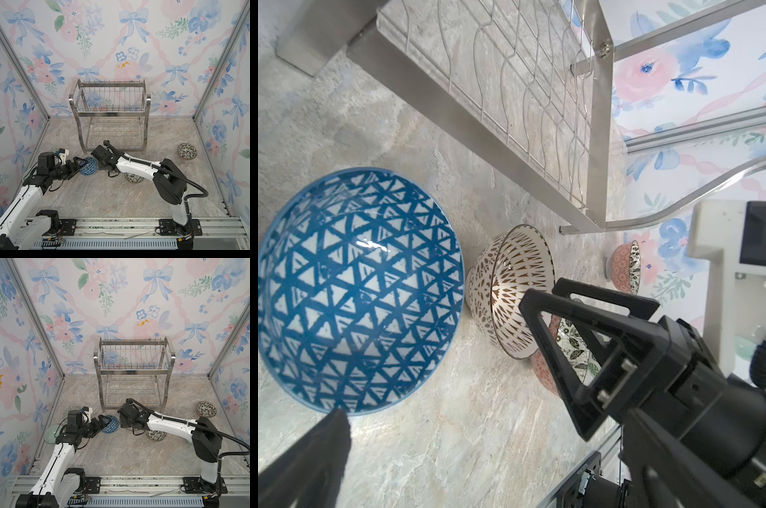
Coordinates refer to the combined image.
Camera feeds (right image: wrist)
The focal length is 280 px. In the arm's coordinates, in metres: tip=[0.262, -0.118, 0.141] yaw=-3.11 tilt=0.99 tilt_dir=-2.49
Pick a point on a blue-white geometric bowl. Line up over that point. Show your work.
Blue-white geometric bowl: at (358, 290)
Going straight down, the gripper lands at: (337, 362)
Error right in the image ≈ 0.019 m
Error up in the image ≈ 0.036 m
Image right, in the arm's axes = (cos(yaw), sin(yaw)) = (cos(-3.11), sin(-3.11)) = (-1.000, -0.032)
Image up, in the arm's axes = (-sin(yaw), cos(yaw)) = (0.032, -1.000)
Move = error right · image right + error up · image up = 0.019 · (-1.000, -0.032) + 0.036 · (0.032, -1.000) = (-0.018, -0.037) m
New position = tip + move = (0.262, -0.118) + (-0.018, -0.037) = (0.244, -0.155) m
Distance to move = √((-0.018)² + (-0.037)²) = 0.041 m
Already lined up (within 0.02 m)? 0.041 ≥ 0.02, so no
